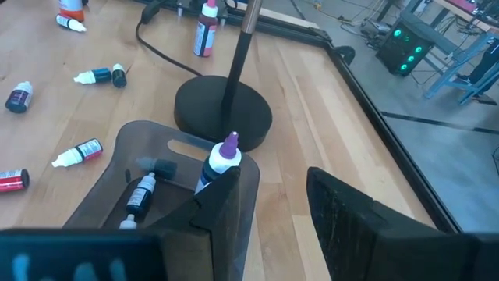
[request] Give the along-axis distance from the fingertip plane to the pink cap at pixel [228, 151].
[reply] About 10.1 centimeters
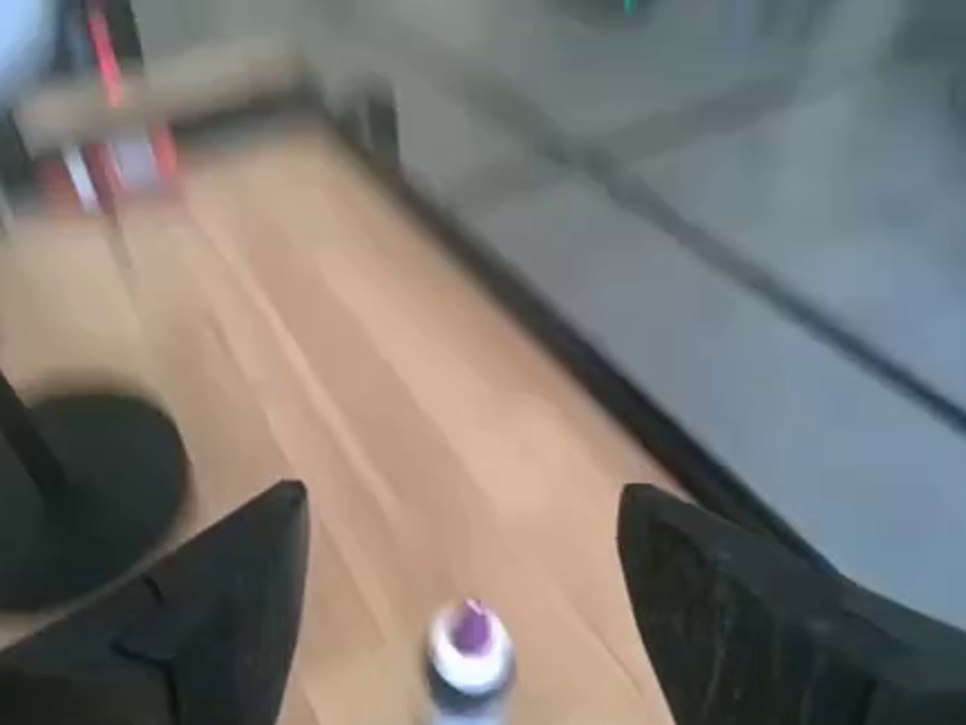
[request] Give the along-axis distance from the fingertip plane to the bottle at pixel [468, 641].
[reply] About 11.5 centimeters
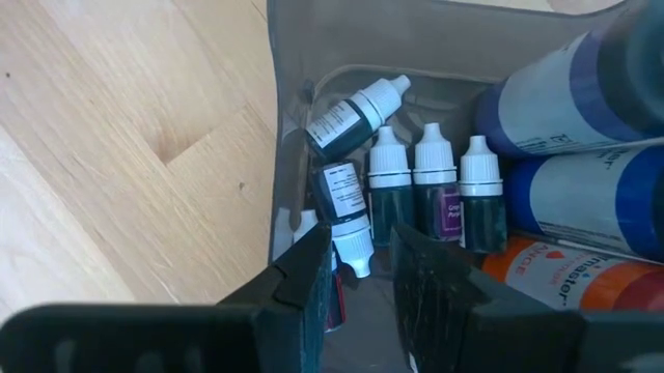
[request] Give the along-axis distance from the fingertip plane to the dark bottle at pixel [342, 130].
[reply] About 3.7 centimeters
